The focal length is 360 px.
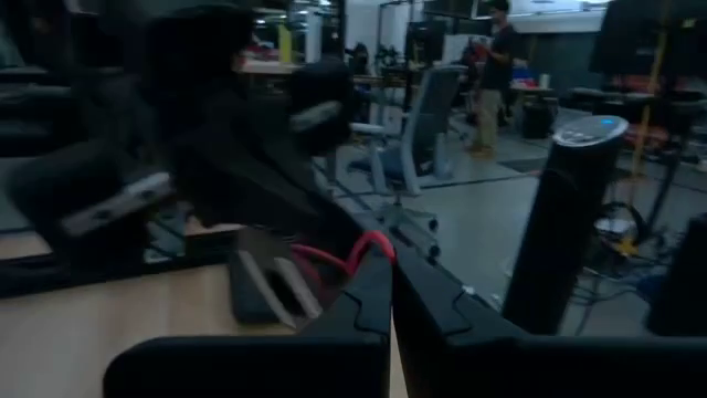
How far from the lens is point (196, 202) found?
18.0 centimetres

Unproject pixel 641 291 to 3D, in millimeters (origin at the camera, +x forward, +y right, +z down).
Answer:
(1838, 1475, 472)

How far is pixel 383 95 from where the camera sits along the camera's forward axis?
4176mm

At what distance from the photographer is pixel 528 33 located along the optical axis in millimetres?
5077

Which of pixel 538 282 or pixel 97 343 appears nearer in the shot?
pixel 97 343

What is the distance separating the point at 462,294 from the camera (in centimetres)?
7.3

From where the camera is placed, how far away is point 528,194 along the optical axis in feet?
10.78

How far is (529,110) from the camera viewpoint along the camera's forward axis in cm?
516.8

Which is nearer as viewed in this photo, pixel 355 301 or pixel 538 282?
pixel 355 301

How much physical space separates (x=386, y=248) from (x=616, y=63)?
8.858 feet

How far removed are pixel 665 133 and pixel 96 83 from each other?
8.496ft

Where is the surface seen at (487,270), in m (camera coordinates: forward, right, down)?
(2.042, 0.747, 0.400)

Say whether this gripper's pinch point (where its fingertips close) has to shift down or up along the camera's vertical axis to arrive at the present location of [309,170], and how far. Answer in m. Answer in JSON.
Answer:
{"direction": "up", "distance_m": 0.033}

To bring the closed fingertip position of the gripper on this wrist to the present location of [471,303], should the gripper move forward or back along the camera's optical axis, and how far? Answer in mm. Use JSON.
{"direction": "back", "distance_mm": 40}

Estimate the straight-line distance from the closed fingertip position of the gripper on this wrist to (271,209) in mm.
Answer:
80

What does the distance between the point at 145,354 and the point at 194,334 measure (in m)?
0.45

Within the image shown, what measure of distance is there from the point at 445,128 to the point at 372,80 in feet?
7.96

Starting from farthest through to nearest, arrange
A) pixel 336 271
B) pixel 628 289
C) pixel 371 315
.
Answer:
pixel 628 289
pixel 336 271
pixel 371 315

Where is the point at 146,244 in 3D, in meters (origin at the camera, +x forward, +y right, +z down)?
(0.191, -0.113, 0.024)

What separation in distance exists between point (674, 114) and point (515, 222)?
113.2cm

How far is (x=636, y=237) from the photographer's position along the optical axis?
196.5 centimetres

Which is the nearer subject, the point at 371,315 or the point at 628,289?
the point at 371,315

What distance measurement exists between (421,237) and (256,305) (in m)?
1.90

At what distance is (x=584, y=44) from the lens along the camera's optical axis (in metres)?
4.66

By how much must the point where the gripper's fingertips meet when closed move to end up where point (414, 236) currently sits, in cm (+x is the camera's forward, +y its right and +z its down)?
(217.7, 35.8, 20.9)

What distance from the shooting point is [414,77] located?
4062mm

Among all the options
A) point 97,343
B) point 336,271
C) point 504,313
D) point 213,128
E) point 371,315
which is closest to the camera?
point 371,315
